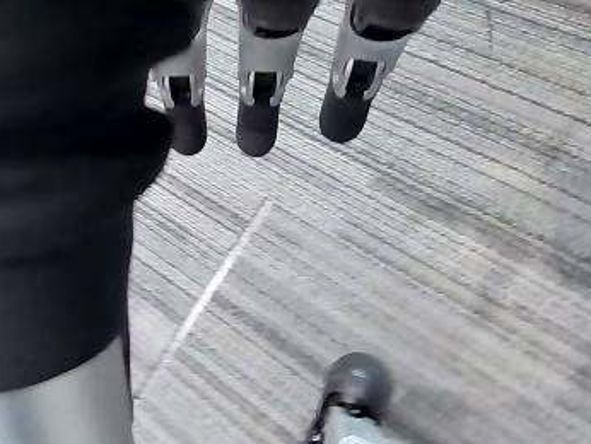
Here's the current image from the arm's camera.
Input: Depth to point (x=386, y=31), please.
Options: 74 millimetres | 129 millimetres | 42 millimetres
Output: 129 millimetres
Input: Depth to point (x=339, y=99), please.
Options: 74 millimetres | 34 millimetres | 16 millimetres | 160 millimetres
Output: 160 millimetres
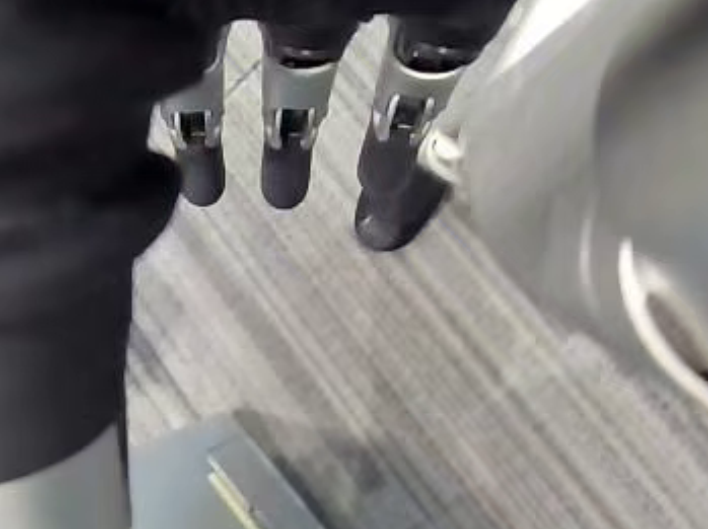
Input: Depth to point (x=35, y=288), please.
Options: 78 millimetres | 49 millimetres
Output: 49 millimetres
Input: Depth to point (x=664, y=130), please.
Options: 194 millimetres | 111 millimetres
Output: 111 millimetres
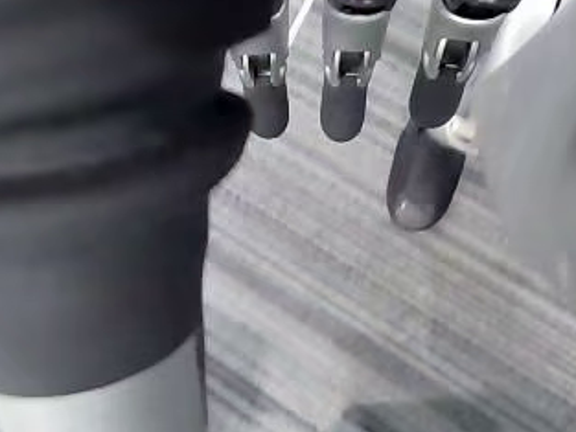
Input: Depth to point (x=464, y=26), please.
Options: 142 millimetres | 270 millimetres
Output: 142 millimetres
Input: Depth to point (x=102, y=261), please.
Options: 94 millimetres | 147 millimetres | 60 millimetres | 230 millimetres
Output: 60 millimetres
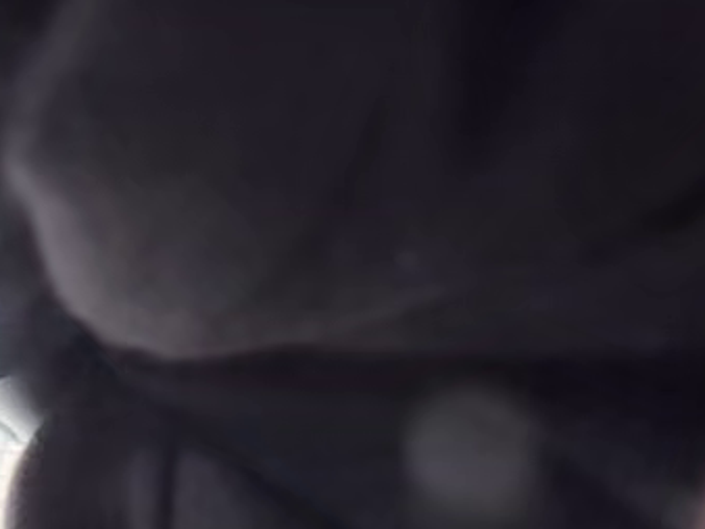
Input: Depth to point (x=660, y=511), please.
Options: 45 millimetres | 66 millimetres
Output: 66 millimetres
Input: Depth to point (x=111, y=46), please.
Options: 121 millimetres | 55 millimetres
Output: 55 millimetres
